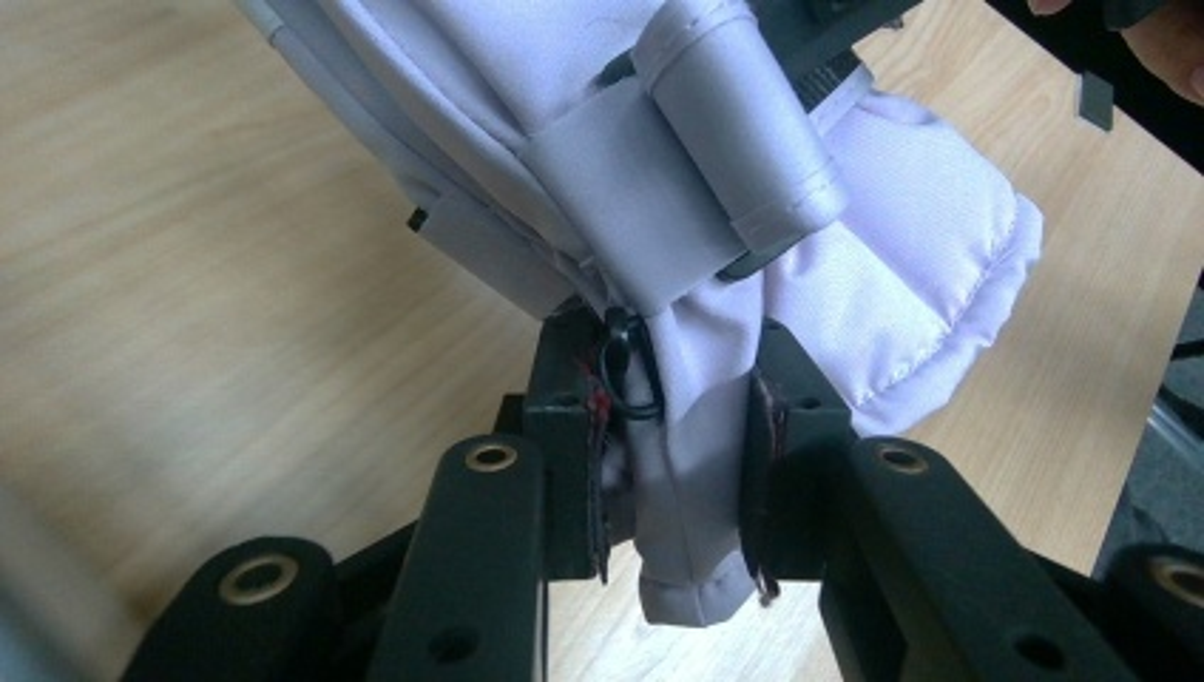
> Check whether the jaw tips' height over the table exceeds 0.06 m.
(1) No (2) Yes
2
